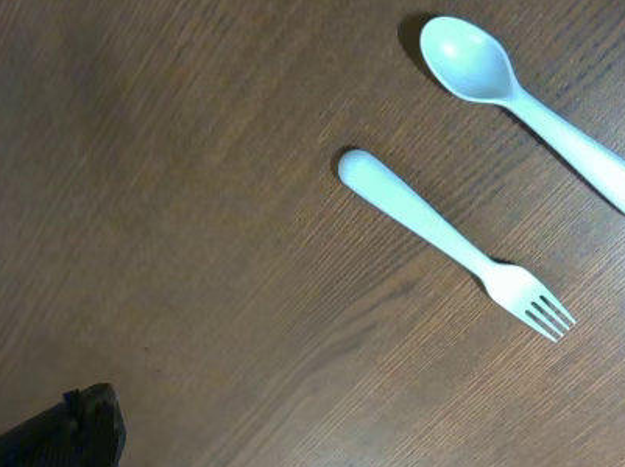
### If we only count the gripper's forward direction, how far is the white plastic fork at x=513, y=285 from the fingertips? In millimetres, please. Roughly is fine.
180 millimetres

### Is the white plastic fork at x=513, y=285 leftward or rightward of the gripper?
right

### To point the jaws dead-on at the spoon at x=465, y=55, how much should they move horizontally and vertically in the tool frame? In millimetres, please. Roughly is fine.
right 50 millimetres / up 44 millimetres

